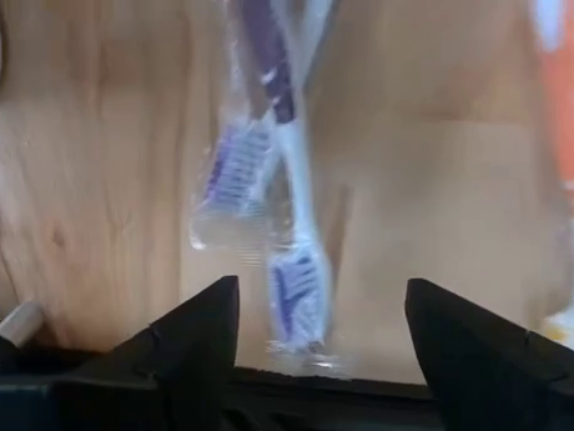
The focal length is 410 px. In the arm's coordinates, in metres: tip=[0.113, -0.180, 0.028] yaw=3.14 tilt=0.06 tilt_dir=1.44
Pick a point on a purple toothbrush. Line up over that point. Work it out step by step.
Purple toothbrush: pixel (300, 186)
Going straight down, the gripper lands at: (314, 247)
Offset right in the picture ~ -0.005 m
Offset up in the picture ~ 0.022 m
Picture right, in the arm's axes = (cos(yaw), sin(yaw)) = (cos(3.14), sin(3.14)) = (-1.000, 0.002)
Picture up, in the arm's axes = (-sin(yaw), cos(yaw)) = (-0.002, -1.000)
Move = offset right * picture right + offset up * picture up = -0.005 * (-1.000, 0.002) + 0.022 * (-0.002, -1.000) = (0.005, -0.022) m
Target = tip + move = (0.113, -0.180) + (0.005, -0.022) = (0.118, -0.202) m
Length of the move = sqrt(0.005**2 + (-0.022)**2) = 0.023 m
Lined up before the move (within 0.02 m)? 0.023 >= 0.02, so no
